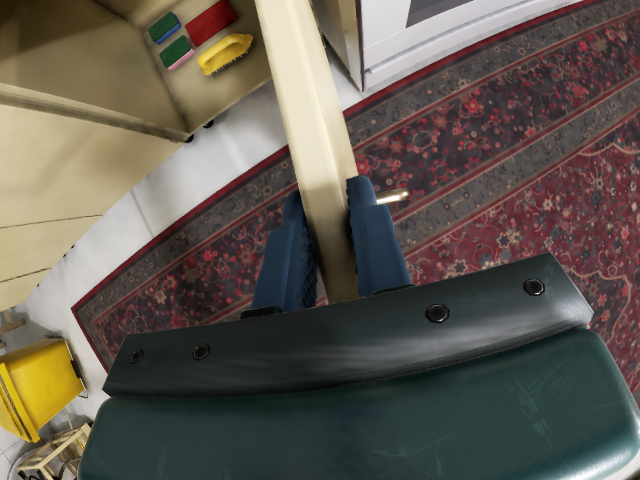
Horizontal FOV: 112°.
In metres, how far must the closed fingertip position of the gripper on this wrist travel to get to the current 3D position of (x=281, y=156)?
0.79

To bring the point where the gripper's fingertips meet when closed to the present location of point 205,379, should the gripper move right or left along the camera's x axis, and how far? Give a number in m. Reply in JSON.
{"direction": "left", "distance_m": 0.029}

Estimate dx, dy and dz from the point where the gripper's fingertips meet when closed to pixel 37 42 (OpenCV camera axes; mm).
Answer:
(-498, -326, 188)

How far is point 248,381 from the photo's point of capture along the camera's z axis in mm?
57

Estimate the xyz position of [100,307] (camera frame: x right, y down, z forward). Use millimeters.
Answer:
(-878, 270, 1082)

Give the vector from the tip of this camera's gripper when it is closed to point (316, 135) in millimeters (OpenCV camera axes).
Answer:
(-7, -22, -31)

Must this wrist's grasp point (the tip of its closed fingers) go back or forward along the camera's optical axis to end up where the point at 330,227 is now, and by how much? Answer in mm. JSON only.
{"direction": "back", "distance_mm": 27}

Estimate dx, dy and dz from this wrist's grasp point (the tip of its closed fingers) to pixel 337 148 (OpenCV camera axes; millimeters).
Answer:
(3, -26, -1)

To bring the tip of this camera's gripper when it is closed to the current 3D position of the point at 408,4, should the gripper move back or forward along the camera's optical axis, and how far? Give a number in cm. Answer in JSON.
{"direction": "forward", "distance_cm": 28.8}

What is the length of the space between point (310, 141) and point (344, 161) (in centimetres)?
7.4

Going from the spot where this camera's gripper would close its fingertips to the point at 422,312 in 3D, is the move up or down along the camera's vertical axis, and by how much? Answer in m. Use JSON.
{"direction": "down", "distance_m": 0.032}

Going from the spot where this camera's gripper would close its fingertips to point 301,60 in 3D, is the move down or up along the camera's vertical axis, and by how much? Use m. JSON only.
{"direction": "up", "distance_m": 0.054}

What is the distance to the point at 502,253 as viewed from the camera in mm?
846

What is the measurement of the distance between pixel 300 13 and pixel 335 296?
14.0cm

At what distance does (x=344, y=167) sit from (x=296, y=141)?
0.06 m

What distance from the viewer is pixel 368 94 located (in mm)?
847

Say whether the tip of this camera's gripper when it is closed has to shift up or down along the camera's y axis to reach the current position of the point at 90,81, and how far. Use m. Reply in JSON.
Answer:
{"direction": "up", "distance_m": 0.288}

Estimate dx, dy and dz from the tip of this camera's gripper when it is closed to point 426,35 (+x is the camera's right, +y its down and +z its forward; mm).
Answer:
(234, -442, 455)

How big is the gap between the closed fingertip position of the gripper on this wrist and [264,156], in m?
0.81

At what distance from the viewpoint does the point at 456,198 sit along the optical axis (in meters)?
0.85
